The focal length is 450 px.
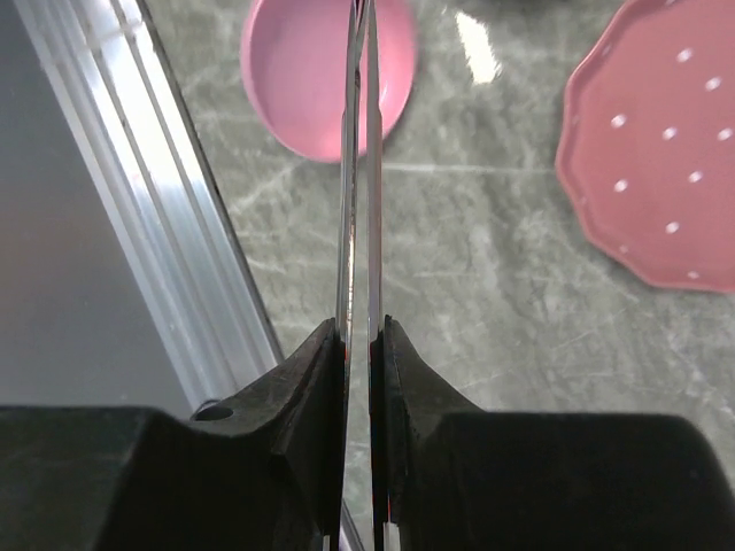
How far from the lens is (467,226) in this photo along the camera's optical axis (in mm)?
322

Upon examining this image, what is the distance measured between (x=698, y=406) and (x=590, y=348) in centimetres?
9.1

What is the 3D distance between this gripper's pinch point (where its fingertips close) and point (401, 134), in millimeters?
202

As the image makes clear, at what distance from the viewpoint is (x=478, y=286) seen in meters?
0.330

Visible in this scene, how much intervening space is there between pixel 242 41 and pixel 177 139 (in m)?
0.086

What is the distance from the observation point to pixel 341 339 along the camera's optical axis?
5.23 inches

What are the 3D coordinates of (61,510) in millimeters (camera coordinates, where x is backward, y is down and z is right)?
(-30, 16, -21)

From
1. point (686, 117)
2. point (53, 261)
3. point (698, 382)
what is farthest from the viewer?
point (53, 261)

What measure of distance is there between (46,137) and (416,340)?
327mm

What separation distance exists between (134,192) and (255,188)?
98mm

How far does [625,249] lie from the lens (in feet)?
0.972

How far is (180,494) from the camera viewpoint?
1.52 inches

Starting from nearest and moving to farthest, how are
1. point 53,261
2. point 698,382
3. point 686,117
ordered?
point 686,117, point 698,382, point 53,261

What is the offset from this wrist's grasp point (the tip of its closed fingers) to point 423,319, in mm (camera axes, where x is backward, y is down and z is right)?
(-193, 17, 41)

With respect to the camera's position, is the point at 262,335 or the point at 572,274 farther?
the point at 262,335

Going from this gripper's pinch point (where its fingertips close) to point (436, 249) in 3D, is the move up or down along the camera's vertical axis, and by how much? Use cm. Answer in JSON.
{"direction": "up", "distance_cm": 3.5}

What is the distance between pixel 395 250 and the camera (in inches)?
13.09

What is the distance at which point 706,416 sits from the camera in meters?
0.330

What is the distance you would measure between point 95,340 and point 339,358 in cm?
34.5

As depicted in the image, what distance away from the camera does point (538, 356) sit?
337 mm

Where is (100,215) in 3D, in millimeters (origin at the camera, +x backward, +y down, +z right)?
(-356, -46, -219)

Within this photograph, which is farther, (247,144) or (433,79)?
(247,144)

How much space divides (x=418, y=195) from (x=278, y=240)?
0.111m

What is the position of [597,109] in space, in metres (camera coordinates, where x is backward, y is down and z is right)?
(-0.285, -0.104, 0.141)

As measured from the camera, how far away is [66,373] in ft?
1.289

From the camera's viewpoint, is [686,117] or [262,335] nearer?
[686,117]

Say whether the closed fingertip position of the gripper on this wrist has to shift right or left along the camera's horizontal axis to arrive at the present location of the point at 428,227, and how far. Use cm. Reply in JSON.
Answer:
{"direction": "right", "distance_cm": 4.3}
